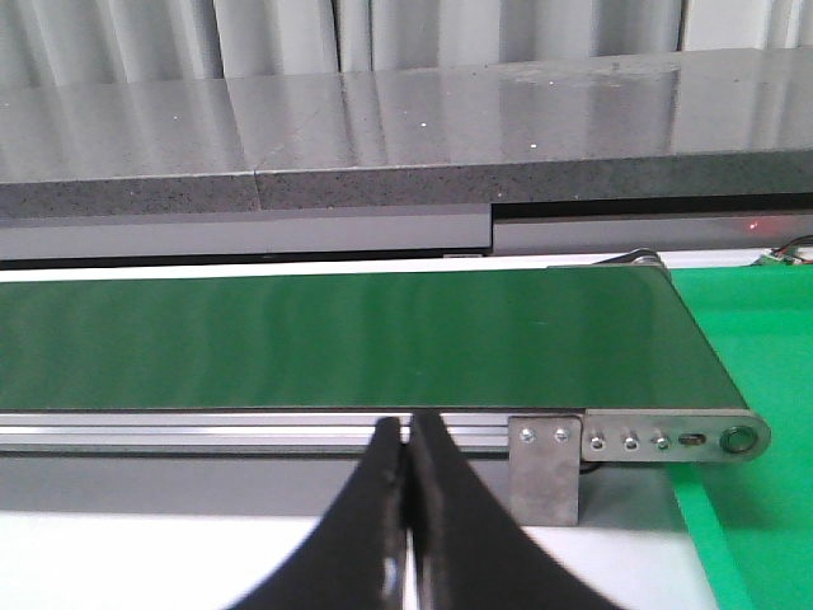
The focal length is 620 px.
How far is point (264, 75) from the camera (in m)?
1.22
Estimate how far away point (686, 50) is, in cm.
109.2
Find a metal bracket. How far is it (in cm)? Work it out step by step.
Position in the image: (546, 464)
Edges: (509, 470), (580, 471)
Apparent size = √((580 - 509)² + (471 - 470)²) = 71 px
Physical size ≈ 3.4 cm
Distance from the camera = focal length · physical size / apparent size = 620 · 3.4 / 71 = 29.7 cm
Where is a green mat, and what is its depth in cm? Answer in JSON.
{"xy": [750, 508], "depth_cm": 31.9}
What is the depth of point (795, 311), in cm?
47.9
